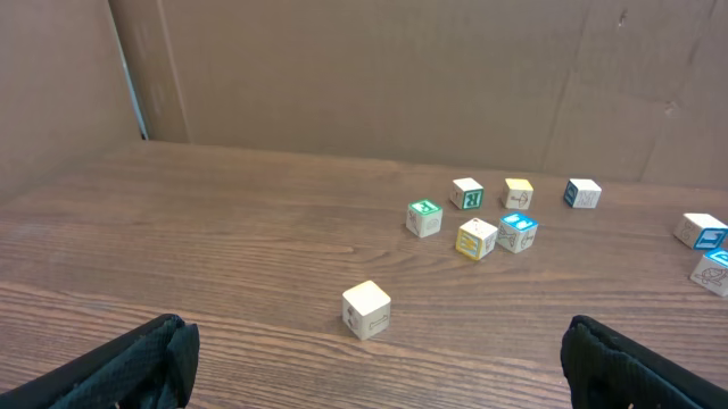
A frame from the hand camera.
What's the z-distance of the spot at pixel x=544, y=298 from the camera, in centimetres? about 35 centimetres
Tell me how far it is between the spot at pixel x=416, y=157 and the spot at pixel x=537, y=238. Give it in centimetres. about 26 centimetres
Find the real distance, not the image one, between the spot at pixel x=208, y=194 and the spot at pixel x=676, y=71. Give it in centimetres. about 66 centimetres
